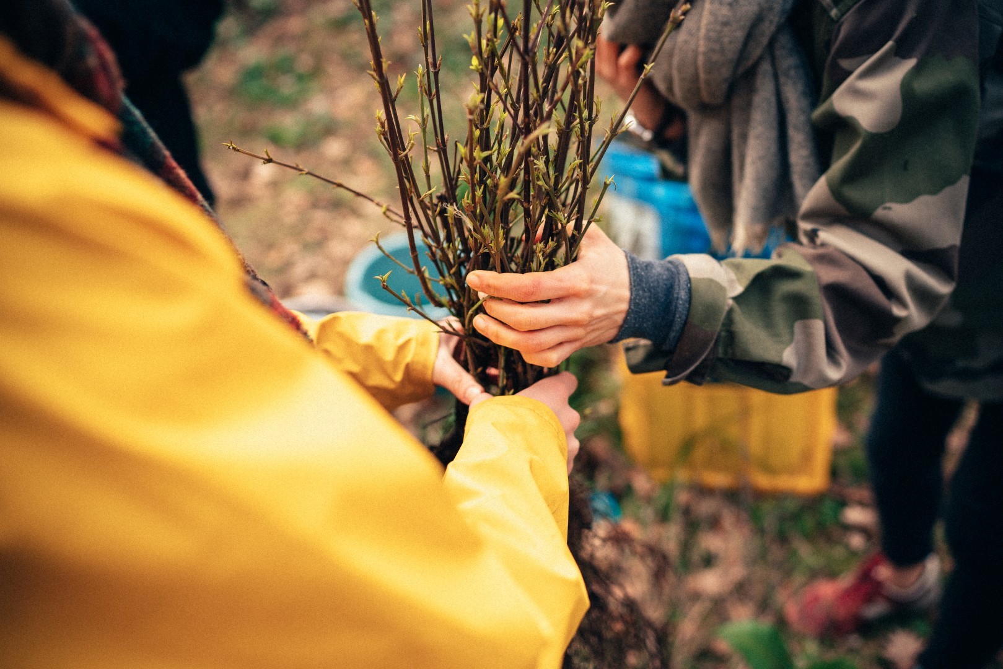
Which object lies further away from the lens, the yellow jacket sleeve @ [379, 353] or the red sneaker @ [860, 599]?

the red sneaker

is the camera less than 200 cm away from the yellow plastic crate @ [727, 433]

yes

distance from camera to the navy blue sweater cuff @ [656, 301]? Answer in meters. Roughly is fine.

0.72 m

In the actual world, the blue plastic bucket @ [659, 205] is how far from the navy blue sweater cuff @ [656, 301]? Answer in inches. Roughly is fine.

21 in

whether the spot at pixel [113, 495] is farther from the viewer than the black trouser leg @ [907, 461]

no

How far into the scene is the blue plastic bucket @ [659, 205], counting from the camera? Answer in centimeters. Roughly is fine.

120 cm

